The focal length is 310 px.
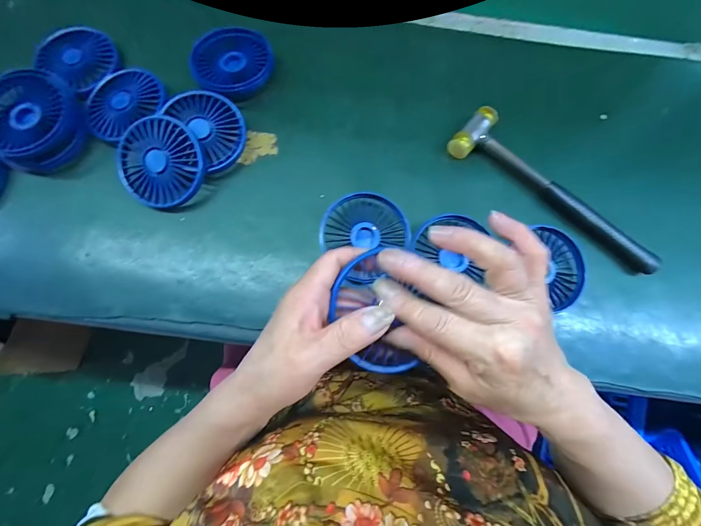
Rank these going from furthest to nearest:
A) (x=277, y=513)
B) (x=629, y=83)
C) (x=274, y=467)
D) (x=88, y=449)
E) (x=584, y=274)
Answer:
(x=88, y=449) → (x=629, y=83) → (x=584, y=274) → (x=274, y=467) → (x=277, y=513)

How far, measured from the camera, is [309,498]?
0.175 m

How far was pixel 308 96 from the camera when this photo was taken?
0.362 meters

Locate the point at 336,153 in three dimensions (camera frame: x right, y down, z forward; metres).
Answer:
(-0.016, -0.124, 0.353)

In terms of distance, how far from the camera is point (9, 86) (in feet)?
1.096

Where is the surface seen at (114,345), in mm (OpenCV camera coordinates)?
(-736, 257, 978)

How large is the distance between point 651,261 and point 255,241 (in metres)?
0.399

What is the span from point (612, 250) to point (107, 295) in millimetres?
516

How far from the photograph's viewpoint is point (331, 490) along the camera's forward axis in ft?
0.600

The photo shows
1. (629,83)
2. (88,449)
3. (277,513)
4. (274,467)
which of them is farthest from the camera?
(88,449)

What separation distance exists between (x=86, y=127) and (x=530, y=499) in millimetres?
514

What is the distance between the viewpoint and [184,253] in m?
0.321

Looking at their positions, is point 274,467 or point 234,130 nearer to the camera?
point 274,467

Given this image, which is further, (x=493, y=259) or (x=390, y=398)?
(x=390, y=398)

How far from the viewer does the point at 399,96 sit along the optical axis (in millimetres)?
369

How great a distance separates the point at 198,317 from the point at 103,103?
10.25 inches

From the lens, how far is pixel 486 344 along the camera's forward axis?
0.176 m

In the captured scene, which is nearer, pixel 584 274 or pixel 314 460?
pixel 314 460

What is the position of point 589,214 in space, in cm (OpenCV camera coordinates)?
(24.5, -5.0, 32.3)

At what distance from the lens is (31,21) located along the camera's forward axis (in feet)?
1.275

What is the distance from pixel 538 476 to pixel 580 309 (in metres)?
0.179

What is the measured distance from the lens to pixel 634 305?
1.059 ft

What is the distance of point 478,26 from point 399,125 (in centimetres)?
17.4
